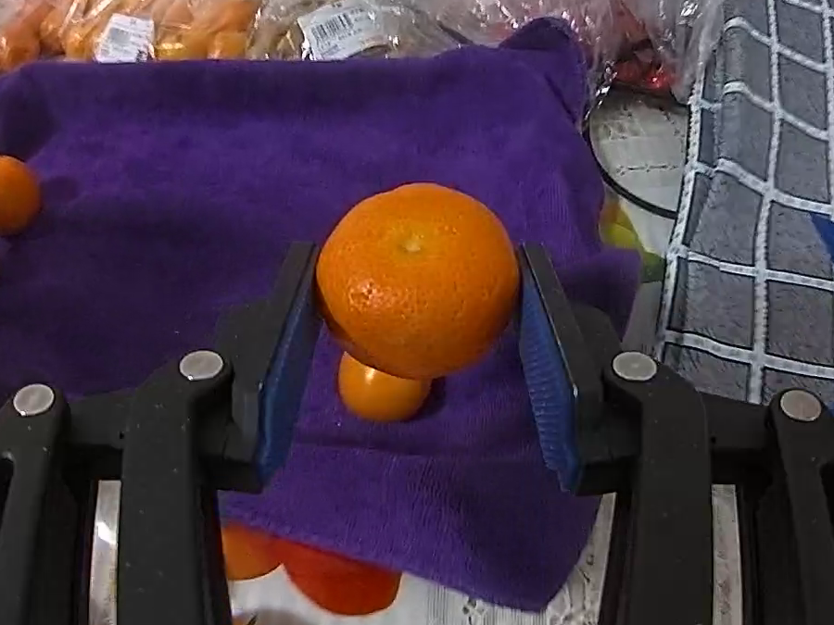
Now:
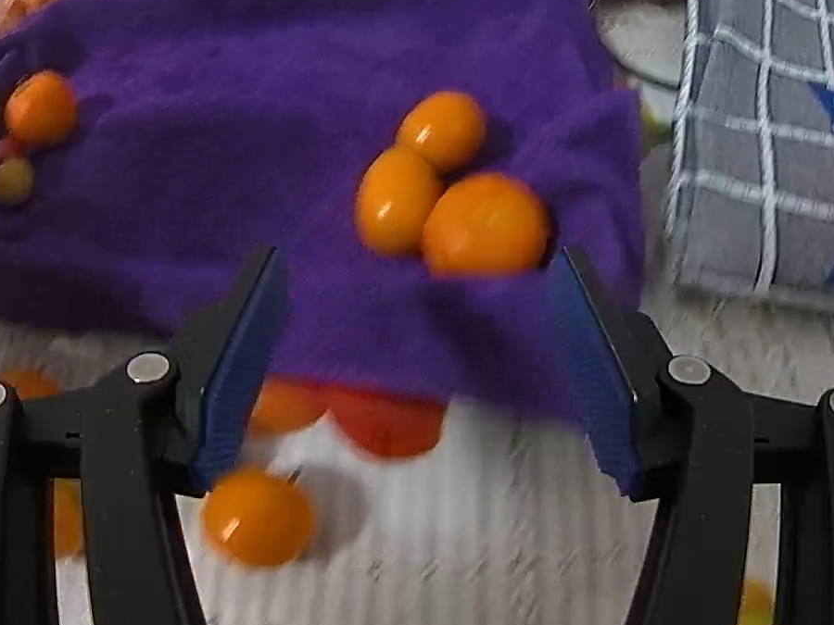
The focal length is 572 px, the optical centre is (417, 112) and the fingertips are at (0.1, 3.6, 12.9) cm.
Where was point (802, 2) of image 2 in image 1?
[810, 122]
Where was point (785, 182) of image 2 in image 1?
[777, 336]
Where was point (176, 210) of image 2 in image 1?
[141, 320]
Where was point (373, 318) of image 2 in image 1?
[339, 482]
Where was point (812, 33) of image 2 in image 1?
[819, 158]
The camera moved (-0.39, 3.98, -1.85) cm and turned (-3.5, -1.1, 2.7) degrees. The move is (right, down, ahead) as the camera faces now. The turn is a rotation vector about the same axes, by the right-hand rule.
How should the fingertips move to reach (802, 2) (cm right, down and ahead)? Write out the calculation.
Same point in image 1: (810, 122)
Lens distortion: too large to triangulate
Estimated depth ~ 25.4 cm
Right of the camera ~ 20.8 cm
Down from the camera ~ -6.0 cm
Offset = (right, down, depth) - fingertips = (20.8, -6.0, 25.4) - (0.1, 3.6, 12.9) = (20.7, -9.6, 12.5) cm
Would closing now pinch that exact spot? no
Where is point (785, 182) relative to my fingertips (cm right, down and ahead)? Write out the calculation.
Same point in image 1: (777, 336)
Lens distortion: too large to triangulate
Estimated depth ~ 19.2 cm
Right of the camera ~ 14.6 cm
Down from the camera ~ 2.8 cm
Offset = (right, down, depth) - fingertips = (14.6, 2.8, 19.2) - (0.1, 3.6, 12.9) = (14.5, -0.8, 6.3) cm
Would closing now pinch that exact spot? no
